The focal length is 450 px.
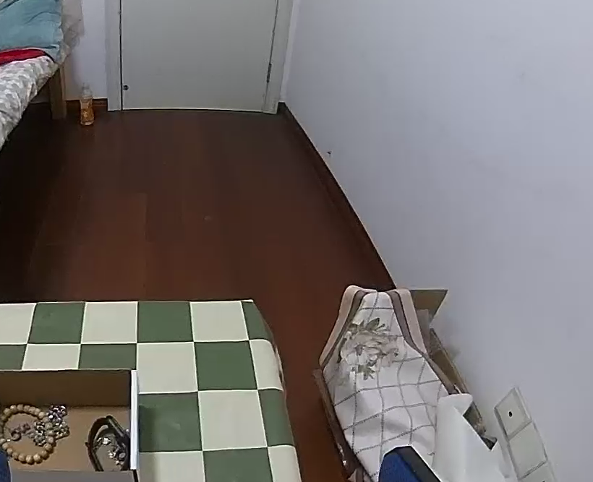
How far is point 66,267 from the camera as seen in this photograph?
127.2 centimetres

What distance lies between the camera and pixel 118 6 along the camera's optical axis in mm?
1950

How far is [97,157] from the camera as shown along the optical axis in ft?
6.113

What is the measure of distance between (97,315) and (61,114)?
2.020 metres

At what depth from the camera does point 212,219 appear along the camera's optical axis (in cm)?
162.4

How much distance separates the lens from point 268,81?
246.1cm

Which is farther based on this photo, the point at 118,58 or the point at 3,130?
the point at 118,58

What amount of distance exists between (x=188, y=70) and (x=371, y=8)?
120.1 centimetres

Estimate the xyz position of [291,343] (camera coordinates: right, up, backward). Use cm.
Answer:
(-1.2, -28.6, -123.0)

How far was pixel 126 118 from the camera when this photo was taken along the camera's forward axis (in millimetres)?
2259

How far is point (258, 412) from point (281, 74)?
7.401 feet

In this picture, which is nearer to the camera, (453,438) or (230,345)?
(230,345)

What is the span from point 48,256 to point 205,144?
1055 millimetres

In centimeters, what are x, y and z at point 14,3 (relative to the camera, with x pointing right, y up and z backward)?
(-124.3, 124.4, -162.7)

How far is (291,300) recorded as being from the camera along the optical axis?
1371mm

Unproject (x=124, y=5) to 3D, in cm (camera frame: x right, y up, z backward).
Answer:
(-79.1, 126.0, -195.4)

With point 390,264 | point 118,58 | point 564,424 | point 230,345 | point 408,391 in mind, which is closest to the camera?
point 230,345

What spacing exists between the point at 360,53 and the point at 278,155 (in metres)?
0.746

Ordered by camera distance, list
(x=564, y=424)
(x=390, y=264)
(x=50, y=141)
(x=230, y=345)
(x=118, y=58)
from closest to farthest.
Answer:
(x=230, y=345), (x=564, y=424), (x=390, y=264), (x=50, y=141), (x=118, y=58)

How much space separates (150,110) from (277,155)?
810 millimetres

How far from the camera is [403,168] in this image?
1.353 meters

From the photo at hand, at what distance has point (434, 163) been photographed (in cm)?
119.6

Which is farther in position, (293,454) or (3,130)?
(3,130)
